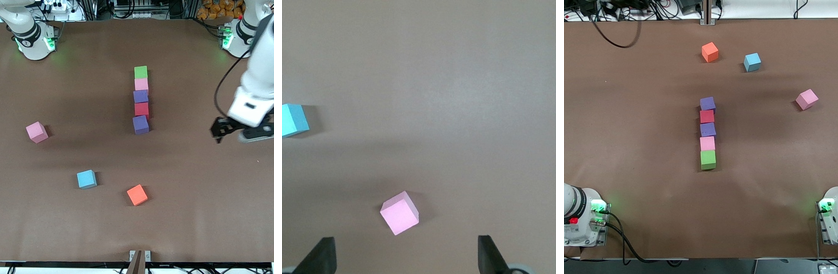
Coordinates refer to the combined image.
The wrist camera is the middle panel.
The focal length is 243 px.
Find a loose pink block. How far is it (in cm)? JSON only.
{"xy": [400, 213], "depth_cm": 50.4}
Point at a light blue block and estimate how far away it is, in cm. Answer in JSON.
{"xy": [282, 120], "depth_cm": 48.8}
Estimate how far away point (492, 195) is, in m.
0.568
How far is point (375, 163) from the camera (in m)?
0.562
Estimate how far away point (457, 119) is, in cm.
54.7
